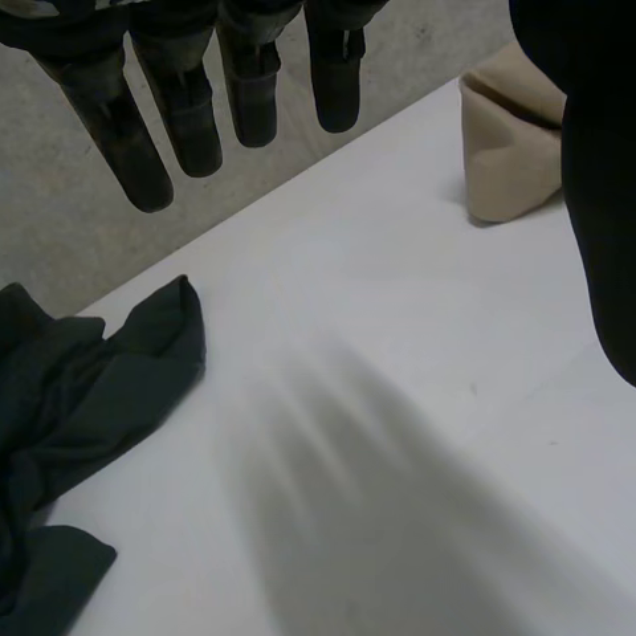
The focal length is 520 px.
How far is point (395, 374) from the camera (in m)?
0.282
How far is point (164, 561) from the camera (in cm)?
24.7
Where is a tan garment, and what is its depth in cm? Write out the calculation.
Position in the image: (513, 106)
Edges: (510, 46), (519, 215)
Size in pixels = sqrt((519 - 510)**2 + (215 - 46)**2) = 169 px
Real size ~ 10.4 cm
Depth = focal length * real size / size in pixels = 520 * 10.4 / 169 = 32.0 cm
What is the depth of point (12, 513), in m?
0.286
